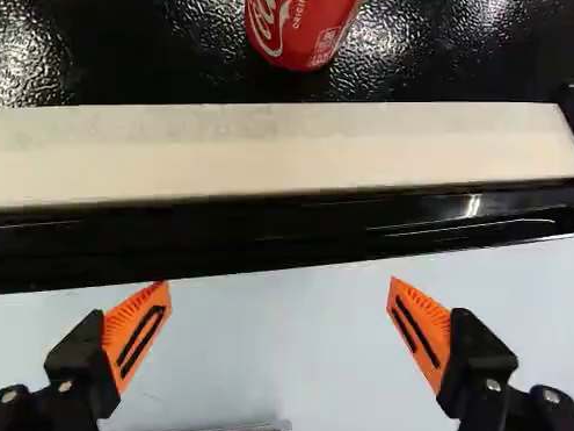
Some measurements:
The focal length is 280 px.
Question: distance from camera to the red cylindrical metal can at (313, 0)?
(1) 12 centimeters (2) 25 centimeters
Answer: (1)

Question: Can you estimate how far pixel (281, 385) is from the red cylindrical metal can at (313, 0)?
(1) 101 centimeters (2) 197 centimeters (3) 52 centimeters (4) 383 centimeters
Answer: (1)

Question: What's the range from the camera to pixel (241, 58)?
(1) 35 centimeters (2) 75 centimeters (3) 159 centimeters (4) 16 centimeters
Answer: (4)

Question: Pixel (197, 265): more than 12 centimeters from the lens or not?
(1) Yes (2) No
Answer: (1)

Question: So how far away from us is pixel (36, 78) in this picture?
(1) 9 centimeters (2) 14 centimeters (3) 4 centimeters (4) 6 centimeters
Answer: (2)

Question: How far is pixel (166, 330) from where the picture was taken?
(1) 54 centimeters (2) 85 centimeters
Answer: (2)

